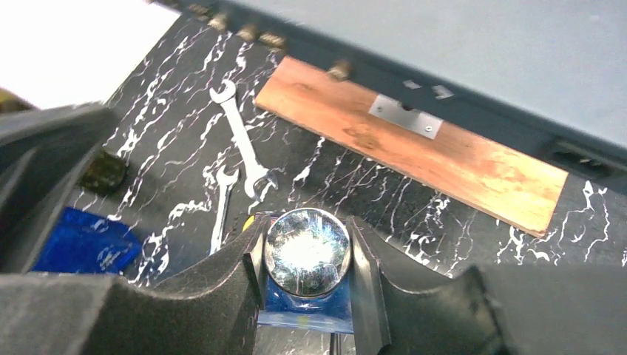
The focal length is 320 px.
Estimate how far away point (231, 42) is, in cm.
56.9
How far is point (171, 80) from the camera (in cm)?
55.8
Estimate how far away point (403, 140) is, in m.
0.452
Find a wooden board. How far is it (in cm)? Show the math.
Pixel: (501, 181)
Edge pixels: (273, 74), (555, 206)
Size in the image = sqrt((555 - 273)^2 + (206 - 74)^2) = 311 px
True size: about 43.7 cm
Distance = focal length * true size / size in the image = 320 * 43.7 / 311 = 45.0 cm
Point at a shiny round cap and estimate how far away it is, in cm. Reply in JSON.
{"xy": [310, 269], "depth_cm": 10.7}
